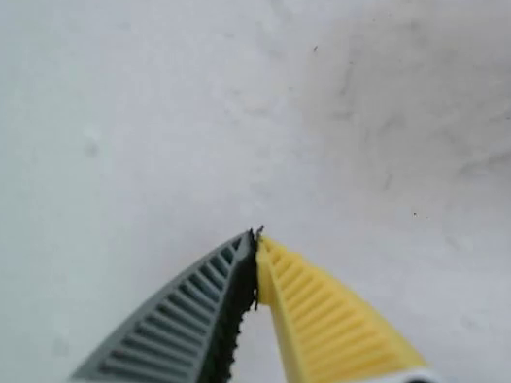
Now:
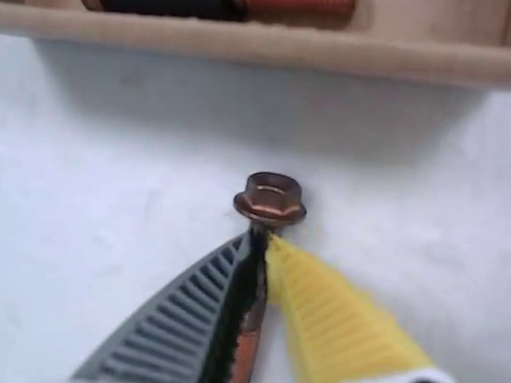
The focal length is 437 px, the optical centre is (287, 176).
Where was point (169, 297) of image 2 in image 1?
on the gripper
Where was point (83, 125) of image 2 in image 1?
out of view
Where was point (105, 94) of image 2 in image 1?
out of view
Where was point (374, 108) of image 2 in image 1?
out of view
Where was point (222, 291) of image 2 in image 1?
on the gripper
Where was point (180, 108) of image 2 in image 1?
out of view
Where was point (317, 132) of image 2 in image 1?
out of view
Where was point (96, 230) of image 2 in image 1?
out of view
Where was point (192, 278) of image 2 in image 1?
on the gripper
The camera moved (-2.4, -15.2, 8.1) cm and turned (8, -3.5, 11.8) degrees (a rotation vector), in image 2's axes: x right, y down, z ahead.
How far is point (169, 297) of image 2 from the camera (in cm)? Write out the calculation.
Same point in image 1: it moves with the camera, so can't triangulate
Depth by eye: about 9.9 cm
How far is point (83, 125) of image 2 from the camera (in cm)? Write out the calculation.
Same point in image 1: out of view, so can't triangulate
Depth by eye: about 15.2 cm
